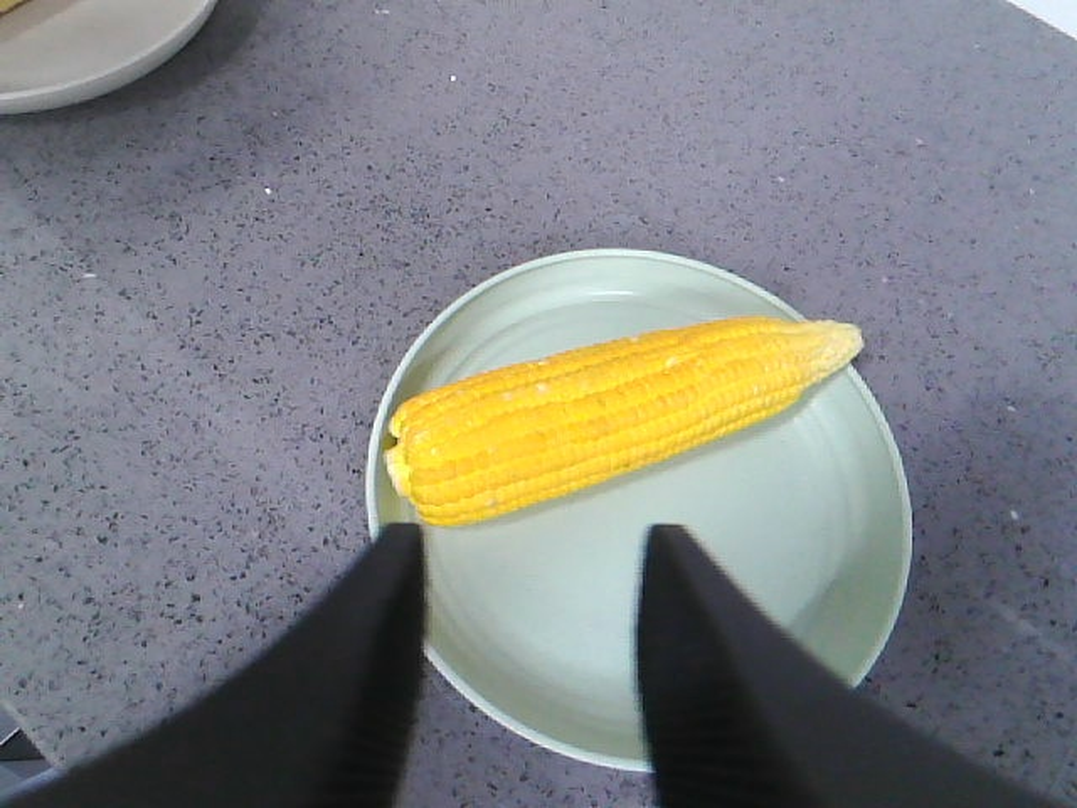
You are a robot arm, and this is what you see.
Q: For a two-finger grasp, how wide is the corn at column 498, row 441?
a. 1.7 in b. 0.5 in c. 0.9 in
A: a. 1.7 in
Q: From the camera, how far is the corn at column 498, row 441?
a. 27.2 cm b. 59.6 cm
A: a. 27.2 cm
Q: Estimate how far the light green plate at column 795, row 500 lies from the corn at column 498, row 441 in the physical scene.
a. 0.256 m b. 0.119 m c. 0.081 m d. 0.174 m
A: b. 0.119 m
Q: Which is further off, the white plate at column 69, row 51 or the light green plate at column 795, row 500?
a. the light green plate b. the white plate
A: b. the white plate
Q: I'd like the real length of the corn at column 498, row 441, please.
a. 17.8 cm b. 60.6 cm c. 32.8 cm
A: a. 17.8 cm
